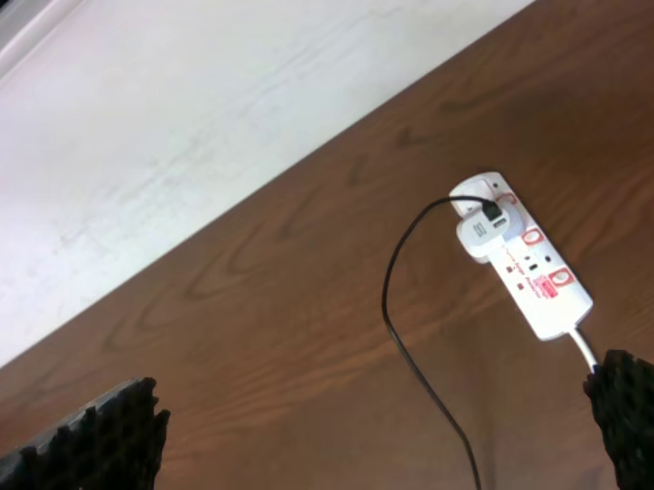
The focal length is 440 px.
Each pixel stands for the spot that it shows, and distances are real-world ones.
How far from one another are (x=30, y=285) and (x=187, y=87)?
45.7cm

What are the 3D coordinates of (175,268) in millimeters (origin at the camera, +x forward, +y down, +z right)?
(779, 41, -259)

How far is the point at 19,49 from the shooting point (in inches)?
18.41

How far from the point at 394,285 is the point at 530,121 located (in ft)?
0.886

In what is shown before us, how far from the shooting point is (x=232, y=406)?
62.4cm

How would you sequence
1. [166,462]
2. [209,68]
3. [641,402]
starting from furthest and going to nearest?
[166,462]
[209,68]
[641,402]

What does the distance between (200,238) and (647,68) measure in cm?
68.5

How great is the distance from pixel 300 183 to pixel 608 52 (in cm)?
45.2

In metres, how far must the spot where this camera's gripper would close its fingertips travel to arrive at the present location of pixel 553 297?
0.416

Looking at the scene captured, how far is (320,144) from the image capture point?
0.706m

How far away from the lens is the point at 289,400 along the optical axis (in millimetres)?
581

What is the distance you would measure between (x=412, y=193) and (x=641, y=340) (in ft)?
1.021

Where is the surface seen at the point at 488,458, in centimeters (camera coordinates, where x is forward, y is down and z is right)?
(44.4, 22.0, 16.7)

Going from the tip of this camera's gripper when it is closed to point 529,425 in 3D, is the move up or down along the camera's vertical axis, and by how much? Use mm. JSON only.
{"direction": "down", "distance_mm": 149}

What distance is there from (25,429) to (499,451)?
82.6 centimetres

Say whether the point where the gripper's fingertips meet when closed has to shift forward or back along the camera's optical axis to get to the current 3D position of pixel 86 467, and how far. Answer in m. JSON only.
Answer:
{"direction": "back", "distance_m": 0.022}

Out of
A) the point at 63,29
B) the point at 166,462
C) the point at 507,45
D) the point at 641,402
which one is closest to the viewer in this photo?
the point at 641,402

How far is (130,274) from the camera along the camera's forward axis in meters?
0.821

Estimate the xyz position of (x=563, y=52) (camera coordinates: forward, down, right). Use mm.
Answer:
(550, -251, 308)

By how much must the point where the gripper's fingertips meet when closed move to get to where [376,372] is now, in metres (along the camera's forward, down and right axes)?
(0.440, 0.120, 0.054)

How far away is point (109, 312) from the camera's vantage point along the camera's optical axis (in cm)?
82.6

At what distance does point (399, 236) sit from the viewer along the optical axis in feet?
1.903

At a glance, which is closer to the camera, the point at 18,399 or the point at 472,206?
the point at 472,206

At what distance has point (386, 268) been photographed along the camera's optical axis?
0.574m

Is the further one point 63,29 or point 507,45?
point 507,45

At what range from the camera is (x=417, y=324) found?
52.8 cm

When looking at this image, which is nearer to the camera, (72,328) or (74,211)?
(74,211)
